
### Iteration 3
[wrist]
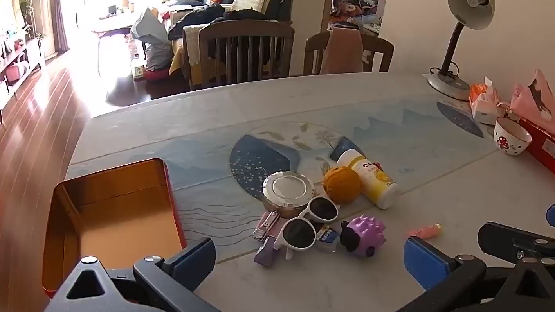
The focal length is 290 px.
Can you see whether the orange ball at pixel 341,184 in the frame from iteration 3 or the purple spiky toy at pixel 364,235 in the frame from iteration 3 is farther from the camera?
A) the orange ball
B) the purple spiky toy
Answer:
A)

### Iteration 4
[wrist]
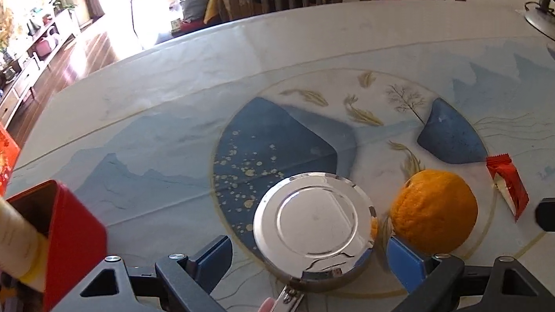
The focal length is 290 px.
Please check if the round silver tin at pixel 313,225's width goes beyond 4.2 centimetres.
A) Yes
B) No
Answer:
A)
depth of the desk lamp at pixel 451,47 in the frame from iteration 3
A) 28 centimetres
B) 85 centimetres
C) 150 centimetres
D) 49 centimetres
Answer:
B)
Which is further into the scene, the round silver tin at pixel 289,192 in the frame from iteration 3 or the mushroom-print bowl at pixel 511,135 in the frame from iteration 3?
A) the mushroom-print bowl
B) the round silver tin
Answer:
A)
